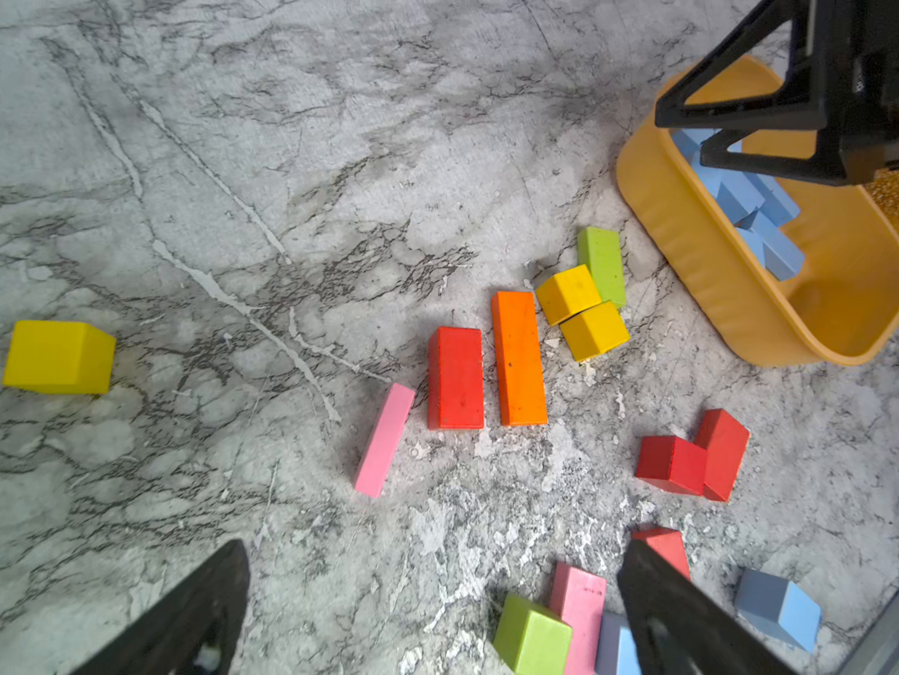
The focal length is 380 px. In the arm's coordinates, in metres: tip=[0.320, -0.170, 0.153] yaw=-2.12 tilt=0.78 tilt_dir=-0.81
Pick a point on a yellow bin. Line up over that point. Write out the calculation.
Yellow bin: at (829, 315)
Where the gripper would land: (368, 500)
Gap right in the picture ≈ 0.382 m
Gap up in the picture ≈ 0.133 m
Picture right, in the arm's axes = (cos(yaw), sin(yaw)) = (cos(-2.12), sin(-2.12)) = (-0.522, -0.853)
Picture up, in the arm's axes = (-sin(yaw), cos(yaw)) = (0.853, -0.522)
Move = gap right * picture right + gap up * picture up = 0.382 * (-0.522, -0.853) + 0.133 * (0.853, -0.522) = (-0.086, -0.395) m
New position = tip + move = (0.320, -0.170) + (-0.086, -0.395) = (0.234, -0.565) m
Length of the move = sqrt((-0.086)^2 + (-0.395)^2) = 0.404 m
Lined up already (within 0.02 m)? 0.404 >= 0.02, so no
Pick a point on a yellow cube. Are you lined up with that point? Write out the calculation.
Yellow cube: at (62, 355)
Where the gripper would land: (368, 500)
Gap right in the picture ≈ -0.153 m
Gap up in the picture ≈ 0.067 m
Picture right, in the arm's axes = (cos(yaw), sin(yaw)) = (cos(-2.12), sin(-2.12)) = (-0.522, -0.853)
Picture up, in the arm's axes = (-sin(yaw), cos(yaw)) = (0.853, -0.522)
Move = gap right * picture right + gap up * picture up = -0.153 * (-0.522, -0.853) + 0.067 * (0.853, -0.522) = (0.137, 0.096) m
New position = tip + move = (0.320, -0.170) + (0.137, 0.096) = (0.457, -0.074) m
Length of the move = sqrt(0.137^2 + 0.096^2) = 0.167 m
Lined up (within 0.02 m)? 0.167 >= 0.02, so no
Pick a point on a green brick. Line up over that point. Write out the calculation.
Green brick: at (534, 638)
Where the gripper would land: (368, 500)
Gap right in the picture ≈ 0.087 m
Gap up in the picture ≈ -0.064 m
Picture right, in the arm's axes = (cos(yaw), sin(yaw)) = (cos(-2.12), sin(-2.12)) = (-0.522, -0.853)
Picture up, in the arm's axes = (-sin(yaw), cos(yaw)) = (0.853, -0.522)
Move = gap right * picture right + gap up * picture up = 0.087 * (-0.522, -0.853) + (-0.064) * (0.853, -0.522) = (-0.100, -0.041) m
New position = tip + move = (0.320, -0.170) + (-0.100, -0.041) = (0.220, -0.211) m
Length of the move = sqrt((-0.100)^2 + (-0.041)^2) = 0.108 m
Lined up already (within 0.02 m)? 0.108 >= 0.02, so no
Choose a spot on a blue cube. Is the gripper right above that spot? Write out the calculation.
Blue cube: at (773, 603)
Where the gripper would land: (368, 500)
Gap right in the picture ≈ 0.264 m
Gap up in the picture ≈ -0.064 m
Picture right, in the arm's axes = (cos(yaw), sin(yaw)) = (cos(-2.12), sin(-2.12)) = (-0.522, -0.853)
Picture up, in the arm's axes = (-sin(yaw), cos(yaw)) = (0.853, -0.522)
Move = gap right * picture right + gap up * picture up = 0.264 * (-0.522, -0.853) + (-0.064) * (0.853, -0.522) = (-0.192, -0.192) m
New position = tip + move = (0.320, -0.170) + (-0.192, -0.192) = (0.128, -0.362) m
Length of the move = sqrt((-0.192)^2 + (-0.192)^2) = 0.272 m
Lined up (within 0.02 m)? 0.272 >= 0.02, so no
